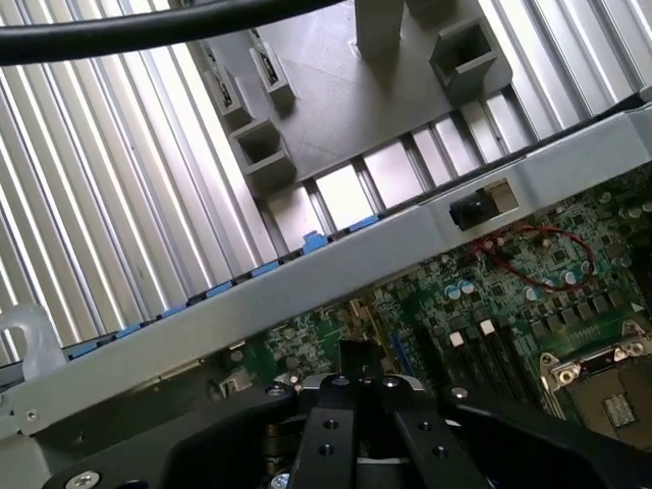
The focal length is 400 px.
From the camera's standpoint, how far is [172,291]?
31.3 cm

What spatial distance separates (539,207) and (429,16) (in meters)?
0.23

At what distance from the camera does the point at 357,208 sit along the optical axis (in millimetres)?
299

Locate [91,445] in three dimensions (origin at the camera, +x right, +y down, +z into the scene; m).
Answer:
(-0.095, 0.080, 0.160)

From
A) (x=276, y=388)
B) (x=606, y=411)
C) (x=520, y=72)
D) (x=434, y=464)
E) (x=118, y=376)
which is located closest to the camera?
(x=434, y=464)

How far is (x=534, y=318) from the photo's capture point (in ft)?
0.86

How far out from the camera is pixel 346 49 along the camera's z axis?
0.969 ft

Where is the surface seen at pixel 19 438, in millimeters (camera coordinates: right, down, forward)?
(-108, 67, 140)

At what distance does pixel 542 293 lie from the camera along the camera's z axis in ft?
0.86

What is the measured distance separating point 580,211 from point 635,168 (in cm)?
16.2

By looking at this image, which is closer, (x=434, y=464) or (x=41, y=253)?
(x=434, y=464)

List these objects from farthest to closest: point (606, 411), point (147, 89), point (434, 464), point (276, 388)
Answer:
point (147, 89)
point (606, 411)
point (276, 388)
point (434, 464)

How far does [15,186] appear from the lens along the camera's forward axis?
1.080 feet

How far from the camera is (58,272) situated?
32.4 centimetres

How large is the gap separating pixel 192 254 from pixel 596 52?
333 millimetres

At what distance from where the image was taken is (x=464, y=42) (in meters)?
0.26

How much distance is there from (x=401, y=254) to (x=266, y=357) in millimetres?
188

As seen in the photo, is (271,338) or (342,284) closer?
(342,284)

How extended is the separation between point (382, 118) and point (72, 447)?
26.3cm

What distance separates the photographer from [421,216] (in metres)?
0.12

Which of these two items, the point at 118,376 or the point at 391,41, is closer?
the point at 118,376

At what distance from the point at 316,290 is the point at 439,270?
0.542ft

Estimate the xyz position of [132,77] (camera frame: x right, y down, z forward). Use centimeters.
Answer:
(-15.5, -13.8, 32.0)
